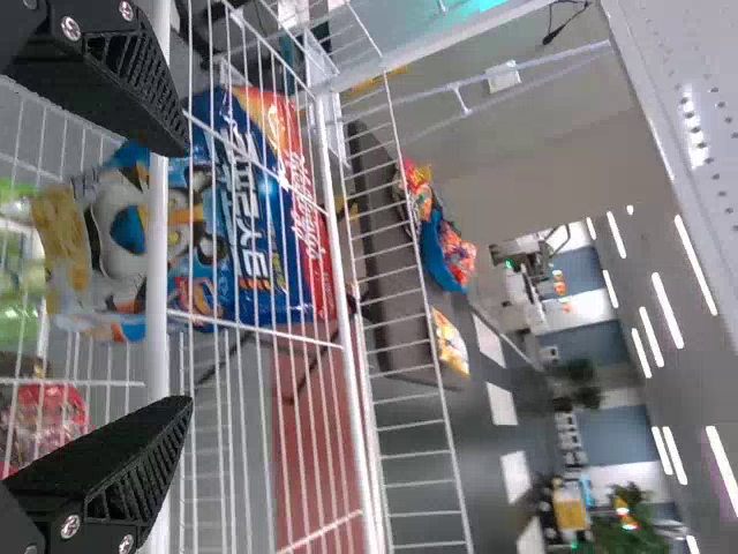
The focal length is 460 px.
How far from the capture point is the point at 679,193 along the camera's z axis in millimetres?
386

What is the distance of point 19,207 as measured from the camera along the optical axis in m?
0.696

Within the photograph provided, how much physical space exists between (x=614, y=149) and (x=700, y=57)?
143.1 cm

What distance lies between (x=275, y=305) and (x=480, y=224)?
68.46 inches

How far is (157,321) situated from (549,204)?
6.394 feet

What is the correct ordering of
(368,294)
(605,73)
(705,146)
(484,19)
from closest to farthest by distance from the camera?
(705,146) → (484,19) → (368,294) → (605,73)

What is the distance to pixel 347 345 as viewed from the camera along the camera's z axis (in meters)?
0.496

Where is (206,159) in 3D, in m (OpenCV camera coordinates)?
(-0.177, -0.122, 0.481)

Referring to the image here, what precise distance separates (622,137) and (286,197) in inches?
61.54

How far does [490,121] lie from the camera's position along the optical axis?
1746 mm

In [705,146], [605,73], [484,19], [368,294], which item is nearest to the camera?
[705,146]

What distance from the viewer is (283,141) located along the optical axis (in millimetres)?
519

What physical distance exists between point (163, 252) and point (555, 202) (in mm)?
1929

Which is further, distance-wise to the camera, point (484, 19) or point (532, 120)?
point (532, 120)

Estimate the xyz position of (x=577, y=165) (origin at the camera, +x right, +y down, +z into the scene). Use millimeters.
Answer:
(790, -424, 1760)

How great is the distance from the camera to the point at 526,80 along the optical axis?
1.707 meters

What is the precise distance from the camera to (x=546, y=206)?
1.982 m

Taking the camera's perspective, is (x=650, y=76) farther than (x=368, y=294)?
No

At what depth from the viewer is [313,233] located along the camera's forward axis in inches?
20.51

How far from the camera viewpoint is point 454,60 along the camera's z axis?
1915 millimetres

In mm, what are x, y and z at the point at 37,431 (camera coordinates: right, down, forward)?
(-375, 175, 501)

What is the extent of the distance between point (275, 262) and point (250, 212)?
0.190 feet

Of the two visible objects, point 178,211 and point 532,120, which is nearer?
point 178,211
